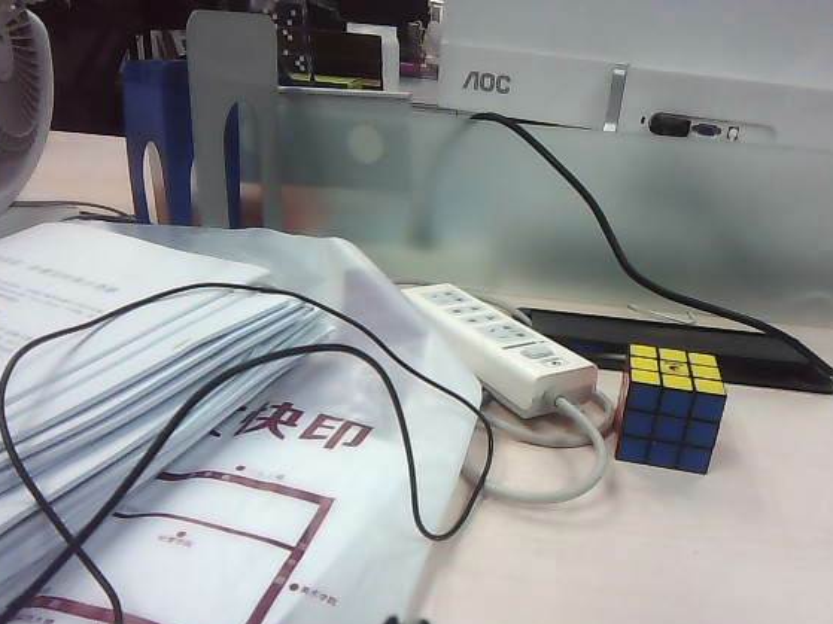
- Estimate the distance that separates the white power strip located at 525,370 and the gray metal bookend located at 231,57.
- ~34.0 cm
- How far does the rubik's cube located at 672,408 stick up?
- ~5.7 cm
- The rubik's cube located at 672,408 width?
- ~5.7 cm
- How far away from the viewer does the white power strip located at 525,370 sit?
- ~44.5 cm
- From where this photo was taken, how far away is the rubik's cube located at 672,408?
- ~41.3 cm
